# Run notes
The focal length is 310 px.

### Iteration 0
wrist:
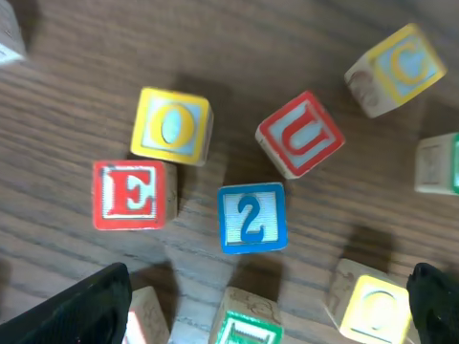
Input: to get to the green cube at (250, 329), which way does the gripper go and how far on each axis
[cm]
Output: left: 0.7 centimetres, down: 4.8 centimetres, forward: 2.0 centimetres

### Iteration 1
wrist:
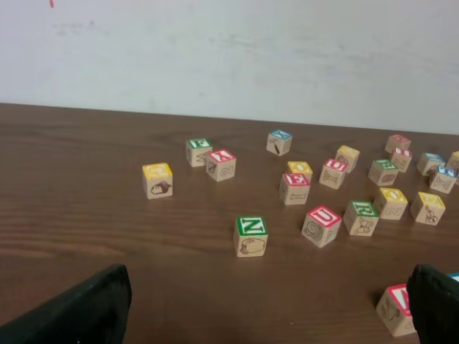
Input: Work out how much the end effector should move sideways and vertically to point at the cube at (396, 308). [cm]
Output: right: 11.0 centimetres, down: 14.6 centimetres
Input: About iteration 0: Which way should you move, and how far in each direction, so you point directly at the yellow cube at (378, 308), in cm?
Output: right: 5.1 centimetres, down: 4.5 centimetres
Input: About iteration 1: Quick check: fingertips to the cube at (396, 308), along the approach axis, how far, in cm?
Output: 11.4 centimetres
